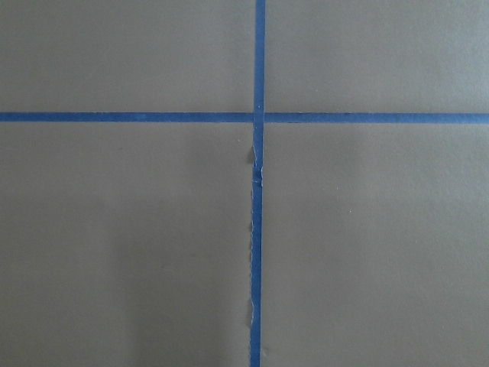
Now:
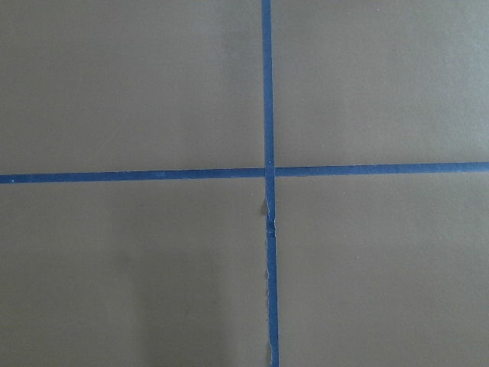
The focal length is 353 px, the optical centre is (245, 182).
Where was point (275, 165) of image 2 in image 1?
[264, 110]
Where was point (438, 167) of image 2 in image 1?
[441, 118]
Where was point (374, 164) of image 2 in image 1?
[371, 112]
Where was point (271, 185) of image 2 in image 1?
[260, 131]
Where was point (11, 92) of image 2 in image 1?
out of view
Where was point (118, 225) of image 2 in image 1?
[93, 169]
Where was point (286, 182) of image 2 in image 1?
[276, 128]
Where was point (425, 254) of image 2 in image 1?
[424, 211]
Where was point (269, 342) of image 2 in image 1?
[251, 299]
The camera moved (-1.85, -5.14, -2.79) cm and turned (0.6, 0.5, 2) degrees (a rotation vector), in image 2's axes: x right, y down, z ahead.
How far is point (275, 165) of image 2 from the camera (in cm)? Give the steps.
In image 1: (264, 110)
Lens distortion: small
With the camera's turn undone = (264, 110) rotated by (-0.6, -0.5, -2) degrees = (258, 113)
Disparity in y = 113 - 165 = -52 px
Pixels from centre = 113 - 182 = -69 px
Depth = (focal length * move down - pixels from centre * move ahead) / disparity = (353 * (-5.14) - (-69) * (-2.79)) / (-52) = (-1814.42 - 192.51) / (-52) = -2006.93 / (-52) = 38.6 cm
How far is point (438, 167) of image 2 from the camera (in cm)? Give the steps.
In image 1: (441, 118)
Lens distortion: small
With the camera's turn undone = (441, 118) rotated by (-0.6, -0.5, -2) degrees = (434, 115)
Disparity in y = 115 - 167 = -52 px
Pixels from centre = 115 - 182 = -67 px
Depth = (focal length * move down - pixels from centre * move ahead) / disparity = (353 * (-5.14) - (-67) * (-2.79)) / (-52) = (-1814.42 - 186.93) / (-52) = -2001.35 / (-52) = 38.5 cm
